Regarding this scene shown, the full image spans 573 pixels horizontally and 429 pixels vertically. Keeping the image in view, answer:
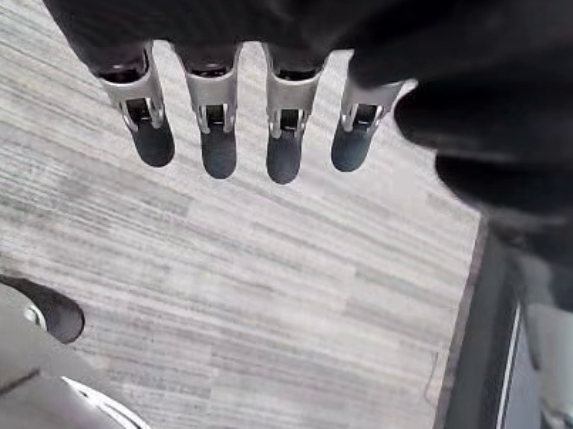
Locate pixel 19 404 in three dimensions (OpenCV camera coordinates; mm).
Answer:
(-97, 69, 145)

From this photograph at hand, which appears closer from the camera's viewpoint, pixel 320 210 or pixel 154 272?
pixel 154 272

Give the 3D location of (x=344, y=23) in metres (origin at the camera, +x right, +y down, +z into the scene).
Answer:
(0.009, -0.029, 0.072)

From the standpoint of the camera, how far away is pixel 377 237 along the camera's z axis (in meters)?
0.750

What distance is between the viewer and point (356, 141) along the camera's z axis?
158 mm

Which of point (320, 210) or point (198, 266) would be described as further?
point (320, 210)

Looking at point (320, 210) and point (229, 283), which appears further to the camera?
point (320, 210)

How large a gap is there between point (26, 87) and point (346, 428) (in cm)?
66.4

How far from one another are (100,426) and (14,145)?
1.458 feet

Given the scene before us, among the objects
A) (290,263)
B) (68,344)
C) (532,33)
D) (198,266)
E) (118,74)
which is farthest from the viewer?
(290,263)

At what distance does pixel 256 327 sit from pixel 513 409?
1.416 ft

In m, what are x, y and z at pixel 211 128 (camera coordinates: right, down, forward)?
(-0.027, -0.030, 0.160)

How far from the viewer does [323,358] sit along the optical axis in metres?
0.672

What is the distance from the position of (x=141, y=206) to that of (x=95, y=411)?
40.4 centimetres

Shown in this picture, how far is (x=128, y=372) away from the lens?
1.762 feet

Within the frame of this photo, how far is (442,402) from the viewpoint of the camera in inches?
30.28

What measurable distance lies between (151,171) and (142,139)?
454 millimetres

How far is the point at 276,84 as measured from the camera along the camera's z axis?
0.463 feet

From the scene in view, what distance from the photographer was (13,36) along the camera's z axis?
1.752 feet

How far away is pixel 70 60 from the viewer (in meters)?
0.559

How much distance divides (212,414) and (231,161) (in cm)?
51.5

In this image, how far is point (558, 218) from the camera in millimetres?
71

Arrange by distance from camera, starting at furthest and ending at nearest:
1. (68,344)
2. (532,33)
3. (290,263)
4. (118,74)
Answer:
(290,263) → (68,344) → (118,74) → (532,33)
